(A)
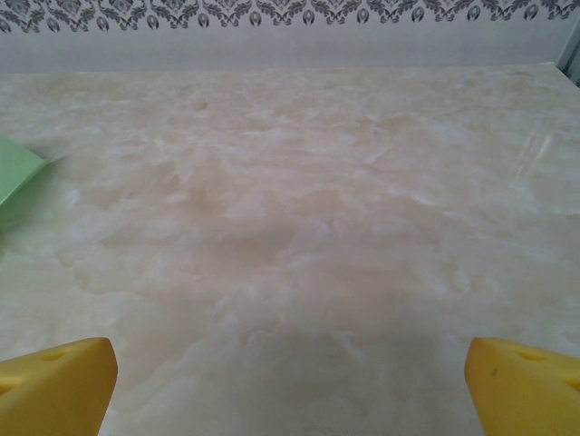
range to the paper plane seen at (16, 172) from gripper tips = 270 millimetres.
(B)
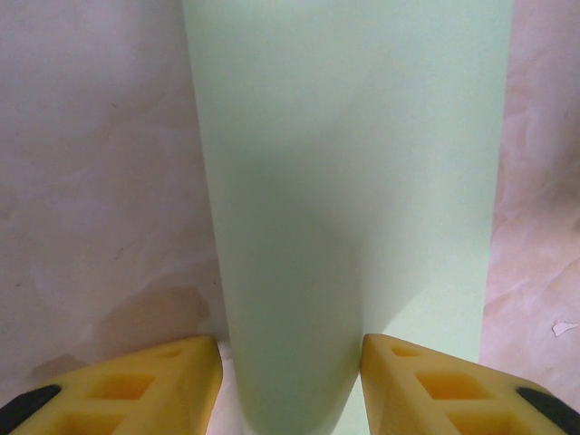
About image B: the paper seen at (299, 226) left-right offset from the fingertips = 3 millimetres to the right.
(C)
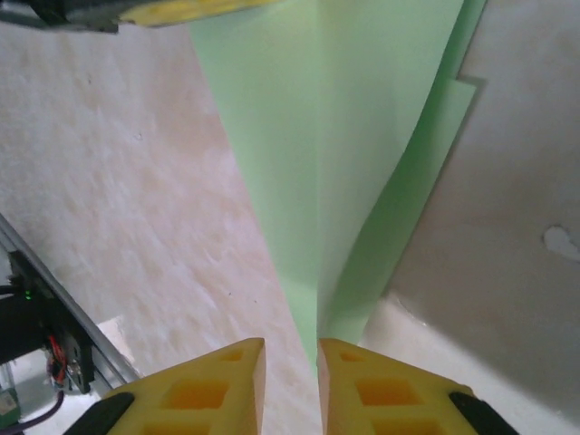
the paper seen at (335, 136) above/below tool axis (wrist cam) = 49 millimetres up.
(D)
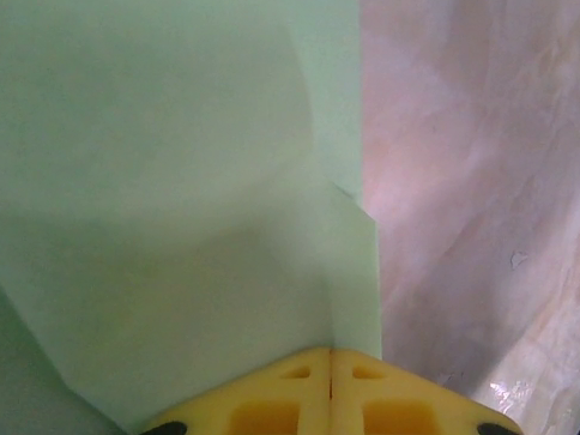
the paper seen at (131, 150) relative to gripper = 24 millimetres to the left, 52 millimetres up and 15 millimetres back.
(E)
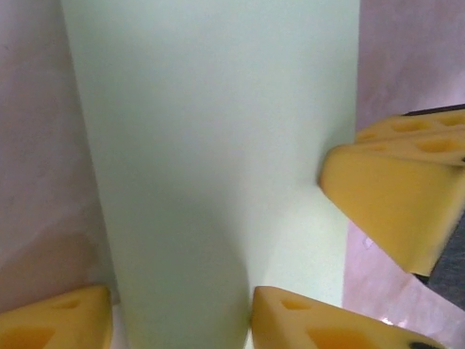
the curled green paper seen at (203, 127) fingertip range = 45 millimetres.
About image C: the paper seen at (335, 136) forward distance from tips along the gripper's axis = 36 millimetres.
